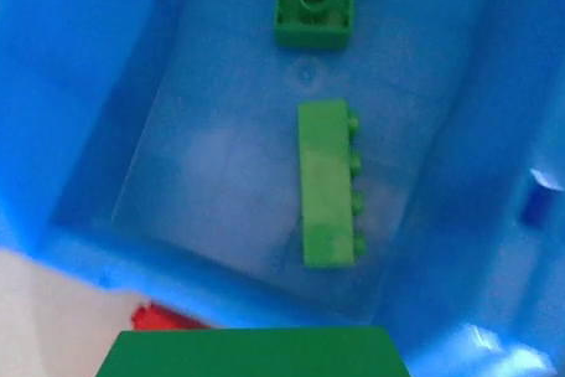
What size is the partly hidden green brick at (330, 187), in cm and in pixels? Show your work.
Actual size ~ 6.3 cm
Edge pixels: (327, 101), (334, 266)
Size in the image = sqrt((334 - 327)**2 + (266 - 101)**2) = 165 px
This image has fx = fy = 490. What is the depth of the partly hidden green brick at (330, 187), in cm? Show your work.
Distance from the camera = focal length * actual size / size in the image = 490 * 6.3 / 165 = 18.7 cm
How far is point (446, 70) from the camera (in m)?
0.211
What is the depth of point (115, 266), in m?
0.174
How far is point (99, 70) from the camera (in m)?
0.173
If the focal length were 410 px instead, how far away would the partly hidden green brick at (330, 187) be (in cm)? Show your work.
Distance from the camera = focal length * actual size / size in the image = 410 * 6.3 / 165 = 15.7 cm
